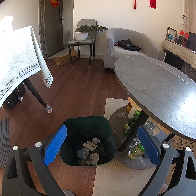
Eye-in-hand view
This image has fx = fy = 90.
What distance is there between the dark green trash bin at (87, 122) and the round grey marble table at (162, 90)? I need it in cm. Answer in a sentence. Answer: The vector from the dark green trash bin at (87, 122) to the round grey marble table at (162, 90) has a length of 36.0 centimeters.
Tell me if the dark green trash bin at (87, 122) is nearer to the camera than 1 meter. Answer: yep
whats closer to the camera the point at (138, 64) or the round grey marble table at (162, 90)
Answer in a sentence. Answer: Of the point at (138, 64) and the round grey marble table at (162, 90), the one in front from the camera's view is the round grey marble table at (162, 90).
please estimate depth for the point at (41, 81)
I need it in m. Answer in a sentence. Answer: The point at (41, 81) is at a depth of 1.149 meters.
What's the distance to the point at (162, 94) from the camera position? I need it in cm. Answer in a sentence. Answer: In camera coordinates, the point at (162, 94) has a depth of 19.2 centimeters.
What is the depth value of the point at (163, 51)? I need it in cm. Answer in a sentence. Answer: In this image, the depth of the point at (163, 51) is roughly 118.8 centimeters.
